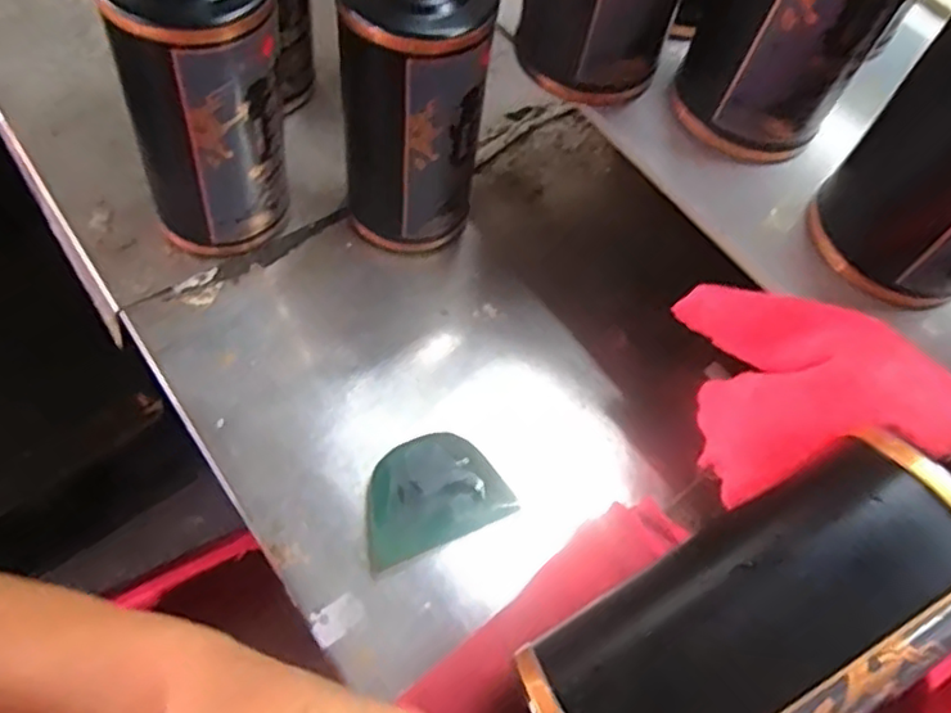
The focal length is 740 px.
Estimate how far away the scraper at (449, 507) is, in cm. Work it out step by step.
Opposite edges: (367, 556), (514, 492)
True size ≈ 8.3 cm
Apparent size = √((514 − 367)² + (556 − 492)²) = 160 px
Depth = focal length × true size / apparent size = 740 × 8.3 / 160 = 38.4 cm
